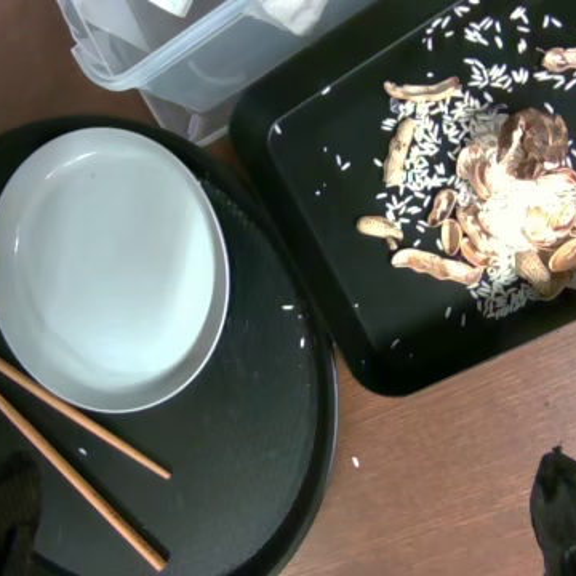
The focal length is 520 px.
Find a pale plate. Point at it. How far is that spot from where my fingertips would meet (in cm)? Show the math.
Where the fingertips would meet: pixel (282, 477), depth ≈ 9.5 cm
Pale plate: pixel (104, 248), depth ≈ 36.1 cm
Ahead = object depth − fingertip depth = 36.1 − 9.5 = 26.6 cm
Right of the fingertips ≈ -12.4 cm
Down from the fingertips ≈ -6.1 cm
Distance = √(ahead² + right² + down²) = √(26.6² + (-12.4)² + (-6.1)²) = 30.0 cm
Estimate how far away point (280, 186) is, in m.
0.32
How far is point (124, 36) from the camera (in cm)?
26.4
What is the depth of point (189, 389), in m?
0.35
